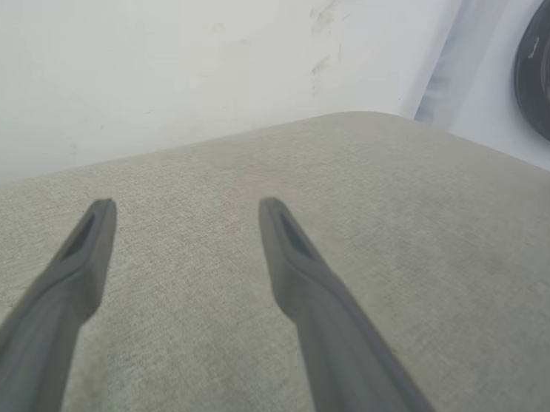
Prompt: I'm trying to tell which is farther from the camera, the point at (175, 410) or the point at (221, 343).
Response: The point at (221, 343).

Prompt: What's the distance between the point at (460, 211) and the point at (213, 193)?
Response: 20.3 cm.

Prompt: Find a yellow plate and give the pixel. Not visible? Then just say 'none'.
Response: none

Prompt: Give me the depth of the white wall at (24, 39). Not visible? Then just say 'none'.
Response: 33.1 cm.

